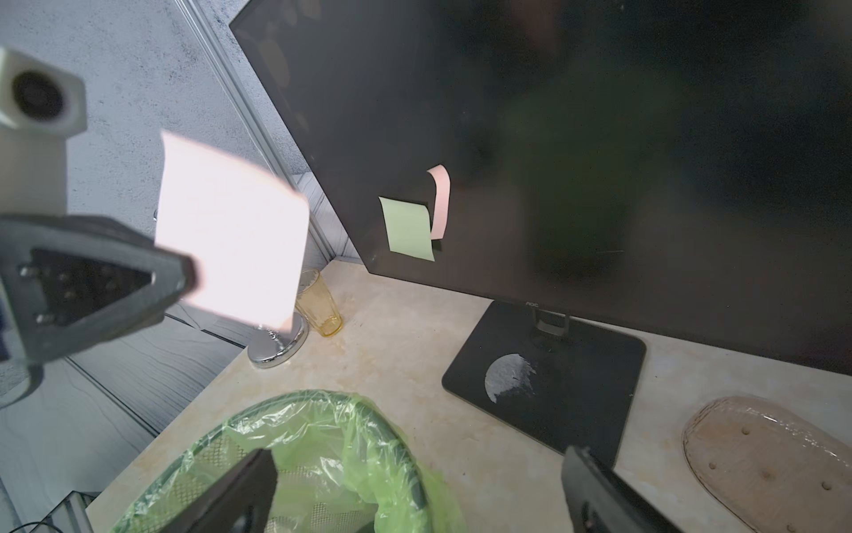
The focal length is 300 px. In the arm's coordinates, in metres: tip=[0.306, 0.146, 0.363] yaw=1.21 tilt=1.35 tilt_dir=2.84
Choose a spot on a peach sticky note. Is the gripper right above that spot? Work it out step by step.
Peach sticky note: at (230, 230)
Going straight down, the gripper lands: below the picture
Error right in the picture ≈ -0.080 m
Error up in the picture ≈ 0.080 m
Picture right, in the arm's axes = (cos(yaw), sin(yaw)) = (cos(1.21), sin(1.21)) = (0.353, 0.936)
Picture up, in the arm's axes = (-sin(yaw), cos(yaw)) = (-0.936, 0.353)
Move = error right × picture right + error up × picture up = -0.080 × (0.353, 0.936) + 0.080 × (-0.936, 0.353) = (-0.103, -0.047) m
New position = tip + move = (0.306, 0.146) + (-0.103, -0.047) = (0.203, 0.099) m
Distance to move = √((-0.103)² + (-0.047)²) = 0.113 m
Lined up (within 0.02 m)? 0.113 ≥ 0.02, so no
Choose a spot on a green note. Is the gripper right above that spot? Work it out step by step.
Green note: at (407, 227)
Going straight down, the gripper lands: below the picture
Error right in the picture ≈ -0.046 m
Error up in the picture ≈ 0.288 m
Picture right, in the arm's axes = (cos(yaw), sin(yaw)) = (cos(1.21), sin(1.21)) = (0.353, 0.936)
Picture up, in the arm's axes = (-sin(yaw), cos(yaw)) = (-0.936, 0.353)
Move = error right × picture right + error up × picture up = -0.046 × (0.353, 0.936) + 0.288 × (-0.936, 0.353) = (-0.286, 0.059) m
New position = tip + move = (0.306, 0.146) + (-0.286, 0.059) = (0.020, 0.205) m
Distance to move = √((-0.286)² + 0.059²) = 0.292 m
Lined up (within 0.02 m)? 0.292 ≥ 0.02, so no
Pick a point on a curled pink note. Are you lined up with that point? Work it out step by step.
Curled pink note: at (440, 202)
Going straight down, the gripper lands: below the picture
Error right in the picture ≈ 0.005 m
Error up in the picture ≈ 0.255 m
Picture right, in the arm's axes = (cos(yaw), sin(yaw)) = (cos(1.21), sin(1.21)) = (0.353, 0.936)
Picture up, in the arm's axes = (-sin(yaw), cos(yaw)) = (-0.936, 0.353)
Move = error right × picture right + error up × picture up = 0.005 × (0.353, 0.936) + 0.255 × (-0.936, 0.353) = (-0.237, 0.095) m
New position = tip + move = (0.306, 0.146) + (-0.237, 0.095) = (0.069, 0.241) m
Distance to move = √((-0.237)² + 0.095²) = 0.255 m
Lined up (within 0.02 m)? 0.255 ≥ 0.02, so no
